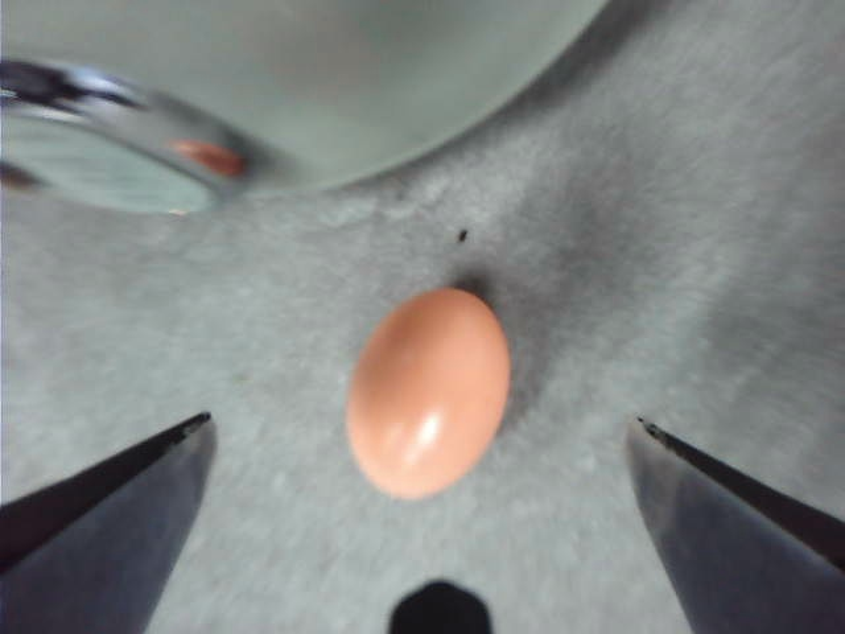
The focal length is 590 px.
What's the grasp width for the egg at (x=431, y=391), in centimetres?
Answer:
4.2 centimetres
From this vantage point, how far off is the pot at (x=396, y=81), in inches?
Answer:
4.3 inches
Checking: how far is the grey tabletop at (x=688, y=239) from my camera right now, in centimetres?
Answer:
17.1 centimetres
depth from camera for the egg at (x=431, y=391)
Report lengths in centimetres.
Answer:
14.9 centimetres
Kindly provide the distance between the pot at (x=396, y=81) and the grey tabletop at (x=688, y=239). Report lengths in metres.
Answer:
0.103 metres
